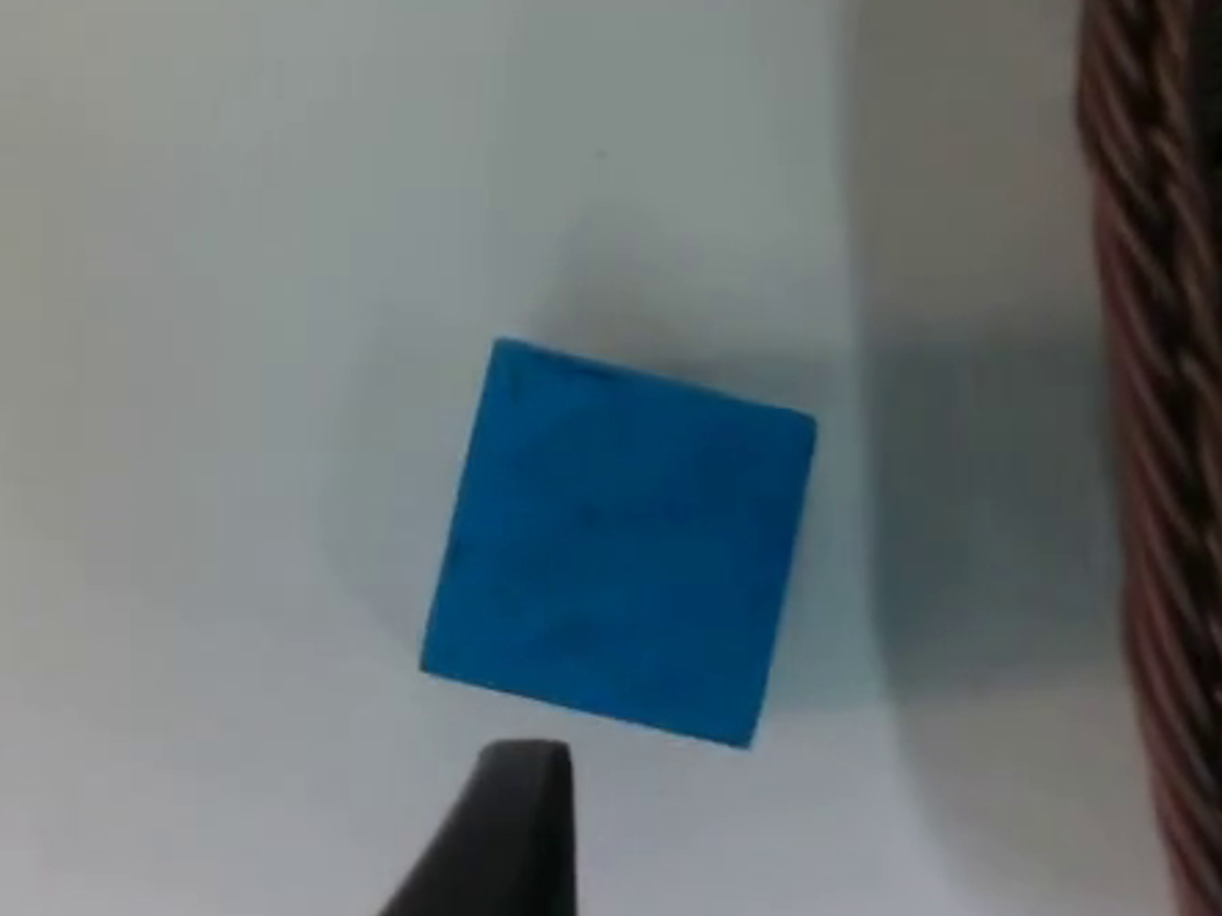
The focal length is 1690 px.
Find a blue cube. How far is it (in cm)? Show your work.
Position in the image: (630, 503)
Edges: (584, 711), (661, 378)
Size in pixels = sqrt((661 - 584)^2 + (711 - 378)^2) = 342 px
Physical size: about 4.8 cm
Distance from the camera = focal length * physical size / size in pixels = 1690 * 4.8 / 342 = 23.7 cm
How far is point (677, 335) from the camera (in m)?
0.294
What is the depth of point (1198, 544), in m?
0.235
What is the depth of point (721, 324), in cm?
29.5
